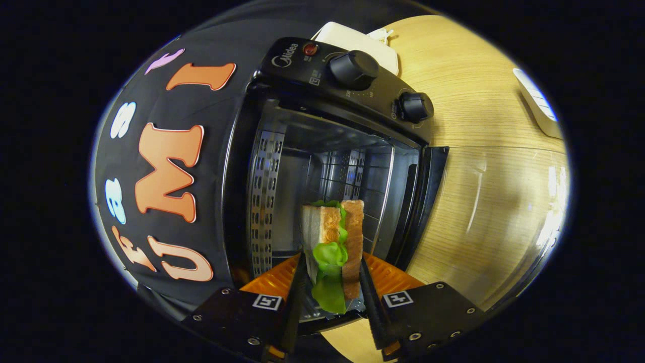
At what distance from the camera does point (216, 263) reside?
49.9cm

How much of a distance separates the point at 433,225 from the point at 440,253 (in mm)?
40

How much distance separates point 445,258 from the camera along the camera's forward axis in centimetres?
13.2

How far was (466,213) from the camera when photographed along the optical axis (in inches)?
4.85

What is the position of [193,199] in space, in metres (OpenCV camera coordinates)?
(-0.444, 0.043, 0.415)

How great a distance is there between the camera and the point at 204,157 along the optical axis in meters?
0.41

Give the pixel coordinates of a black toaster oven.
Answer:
(323, 166)

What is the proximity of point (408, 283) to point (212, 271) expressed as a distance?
771 mm

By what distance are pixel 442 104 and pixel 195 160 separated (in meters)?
0.62

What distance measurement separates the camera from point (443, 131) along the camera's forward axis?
153 mm

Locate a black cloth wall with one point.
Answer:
(151,212)

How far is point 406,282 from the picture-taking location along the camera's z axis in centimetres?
7.8

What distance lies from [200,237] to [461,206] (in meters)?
0.71

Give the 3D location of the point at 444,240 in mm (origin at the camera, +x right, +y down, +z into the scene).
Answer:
(131, 66, 141)

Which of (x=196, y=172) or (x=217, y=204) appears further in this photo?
(x=217, y=204)

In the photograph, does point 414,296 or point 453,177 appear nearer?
point 414,296

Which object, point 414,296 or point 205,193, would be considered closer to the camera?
point 414,296

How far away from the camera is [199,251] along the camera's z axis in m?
0.45

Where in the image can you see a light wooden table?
(484, 152)

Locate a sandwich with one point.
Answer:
(335, 242)

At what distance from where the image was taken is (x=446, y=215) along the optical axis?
146mm
